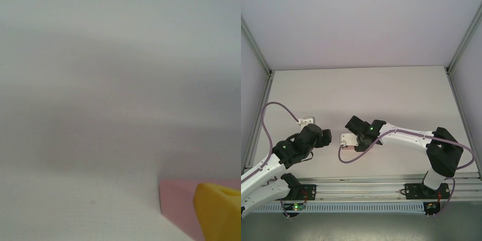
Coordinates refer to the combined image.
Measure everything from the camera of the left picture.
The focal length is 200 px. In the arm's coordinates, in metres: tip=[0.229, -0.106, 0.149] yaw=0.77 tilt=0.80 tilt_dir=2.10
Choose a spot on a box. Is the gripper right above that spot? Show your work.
Box: at (176, 199)
Going straight down, the gripper lands at: (68, 187)
Error right in the image ≈ 0.125 m
Error up in the image ≈ -0.014 m
Image right, in the arm's axes = (cos(yaw), sin(yaw)) = (cos(0.77), sin(0.77)) = (0.718, 0.696)
Image up, in the arm's axes = (-sin(yaw), cos(yaw)) = (-0.696, 0.718)
Move = error right · image right + error up · image up = 0.125 · (0.718, 0.696) + (-0.014) · (-0.696, 0.718) = (0.099, 0.077) m
Target = tip + move = (0.229, -0.106) + (0.099, 0.077) = (0.328, -0.029) m
Length of the move = √(0.099² + 0.077²) = 0.125 m
Lined up (within 0.02 m)? 0.125 ≥ 0.02, so no
